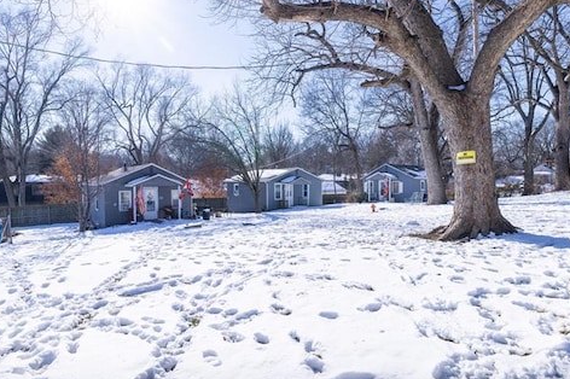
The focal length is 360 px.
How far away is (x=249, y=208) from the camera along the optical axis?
97.4 ft

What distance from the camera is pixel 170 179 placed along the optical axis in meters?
23.3

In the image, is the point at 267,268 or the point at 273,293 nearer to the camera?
the point at 273,293

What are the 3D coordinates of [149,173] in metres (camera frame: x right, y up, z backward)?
(-8.49, 1.00, -22.70)

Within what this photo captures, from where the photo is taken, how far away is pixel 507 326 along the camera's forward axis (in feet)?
9.79

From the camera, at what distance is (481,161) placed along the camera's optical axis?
6271 mm

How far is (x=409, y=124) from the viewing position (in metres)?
17.9

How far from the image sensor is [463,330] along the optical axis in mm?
2960

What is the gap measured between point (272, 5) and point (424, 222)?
20.6 ft

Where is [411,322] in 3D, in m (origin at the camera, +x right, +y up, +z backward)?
(1.11, -1.17, -3.11)

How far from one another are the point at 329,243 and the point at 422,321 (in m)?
3.54

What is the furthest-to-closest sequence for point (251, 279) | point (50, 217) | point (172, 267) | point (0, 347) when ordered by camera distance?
1. point (50, 217)
2. point (172, 267)
3. point (251, 279)
4. point (0, 347)

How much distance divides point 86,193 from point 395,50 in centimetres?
1697

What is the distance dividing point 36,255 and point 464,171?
9.97 meters

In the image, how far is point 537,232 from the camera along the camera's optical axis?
21.6ft

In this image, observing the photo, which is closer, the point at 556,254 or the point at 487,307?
the point at 487,307

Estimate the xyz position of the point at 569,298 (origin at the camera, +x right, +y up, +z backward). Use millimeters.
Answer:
(2815, -1083, -3474)

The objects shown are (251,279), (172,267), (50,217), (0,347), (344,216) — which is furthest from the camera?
(50,217)

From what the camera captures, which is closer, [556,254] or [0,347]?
[0,347]

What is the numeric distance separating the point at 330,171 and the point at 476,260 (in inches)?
2231

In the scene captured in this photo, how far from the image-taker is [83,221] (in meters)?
17.9

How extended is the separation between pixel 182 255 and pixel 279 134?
136 ft

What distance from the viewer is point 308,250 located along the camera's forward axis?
6.07 metres
